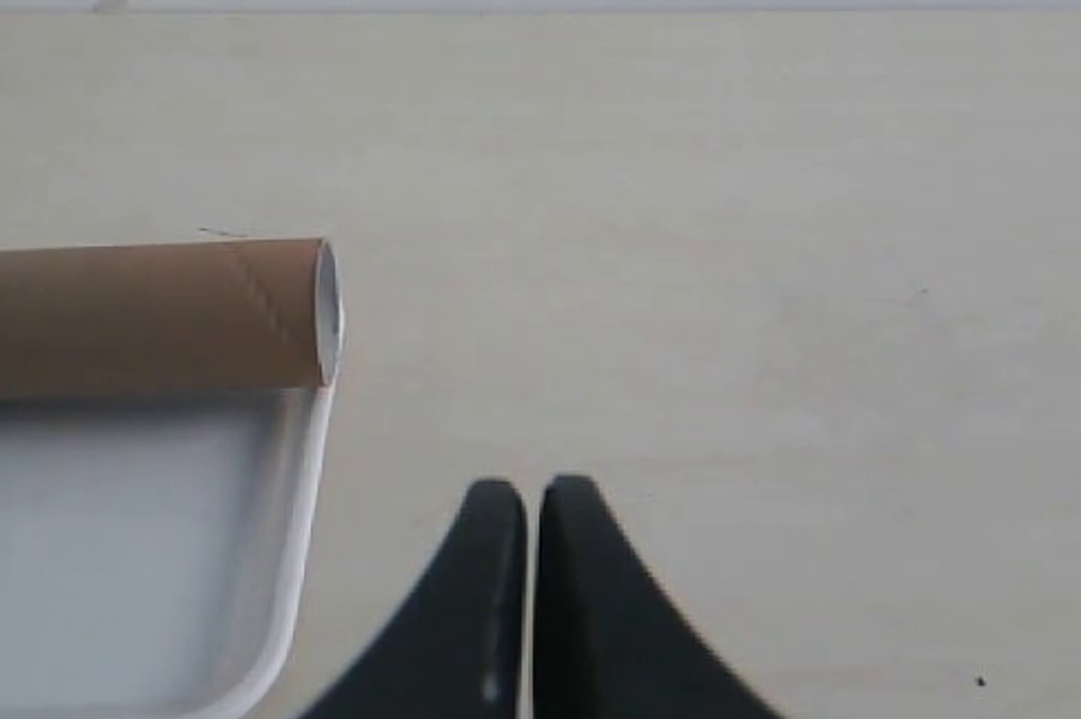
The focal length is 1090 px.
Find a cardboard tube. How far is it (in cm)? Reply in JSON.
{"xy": [65, 322], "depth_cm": 34.3}
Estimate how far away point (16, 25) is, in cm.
63.9
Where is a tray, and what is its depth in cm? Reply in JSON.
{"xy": [69, 578], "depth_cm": 32.6}
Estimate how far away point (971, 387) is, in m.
0.398
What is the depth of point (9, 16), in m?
0.651
